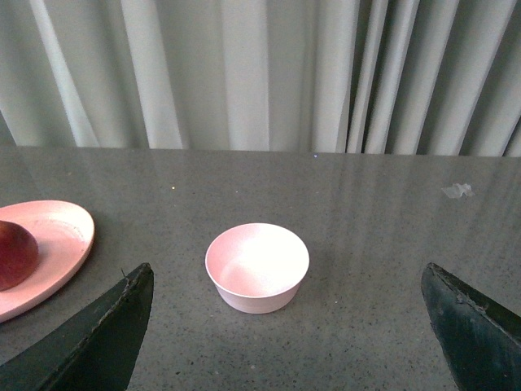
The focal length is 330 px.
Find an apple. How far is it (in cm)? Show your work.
Location: (16, 255)
Opposite edges: (19, 226), (19, 283)
Size in the image = 283 - 226 = 57 px
True size ≈ 7.2 cm
Distance = focal length × true size / size in the image = 330 × 7.2 / 57 = 41.7 cm
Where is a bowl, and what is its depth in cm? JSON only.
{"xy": [258, 267], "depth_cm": 43.2}
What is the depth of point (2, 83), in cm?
69.2
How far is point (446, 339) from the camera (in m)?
0.088
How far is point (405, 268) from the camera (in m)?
0.429
